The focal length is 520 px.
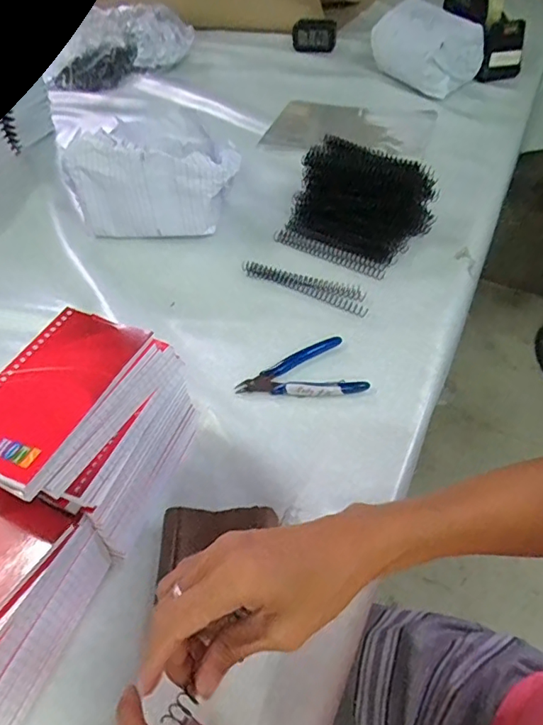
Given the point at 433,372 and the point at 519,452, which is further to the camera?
the point at 519,452

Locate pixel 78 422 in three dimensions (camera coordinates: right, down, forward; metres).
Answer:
(-0.121, 0.038, 0.324)

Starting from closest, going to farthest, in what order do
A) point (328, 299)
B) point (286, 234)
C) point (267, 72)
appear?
point (328, 299) → point (286, 234) → point (267, 72)

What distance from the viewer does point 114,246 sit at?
69.3 cm

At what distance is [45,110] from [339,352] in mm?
773

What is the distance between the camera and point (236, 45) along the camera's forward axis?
1159mm

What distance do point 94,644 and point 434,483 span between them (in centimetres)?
115.4

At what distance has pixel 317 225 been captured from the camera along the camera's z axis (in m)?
0.680

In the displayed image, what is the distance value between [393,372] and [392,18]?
0.766 metres

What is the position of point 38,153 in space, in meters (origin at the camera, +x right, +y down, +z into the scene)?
(-0.410, -0.367, 0.907)

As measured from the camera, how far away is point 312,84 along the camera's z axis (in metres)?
1.113

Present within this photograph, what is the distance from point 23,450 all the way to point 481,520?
28.0 centimetres

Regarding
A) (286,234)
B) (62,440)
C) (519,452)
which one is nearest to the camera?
(62,440)

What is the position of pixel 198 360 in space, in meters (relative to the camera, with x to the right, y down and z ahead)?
(-0.076, -0.003, 0.536)

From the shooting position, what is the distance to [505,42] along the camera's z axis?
3.093ft

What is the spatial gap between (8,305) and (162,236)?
210 mm

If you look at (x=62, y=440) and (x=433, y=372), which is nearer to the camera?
(x=62, y=440)

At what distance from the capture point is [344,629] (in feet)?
1.173

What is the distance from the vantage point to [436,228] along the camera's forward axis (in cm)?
66.4

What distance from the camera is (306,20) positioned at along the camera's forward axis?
111.6 cm

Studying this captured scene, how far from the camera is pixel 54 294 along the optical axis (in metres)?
0.625

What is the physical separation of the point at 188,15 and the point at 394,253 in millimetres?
1084

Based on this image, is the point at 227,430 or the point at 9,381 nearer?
the point at 9,381
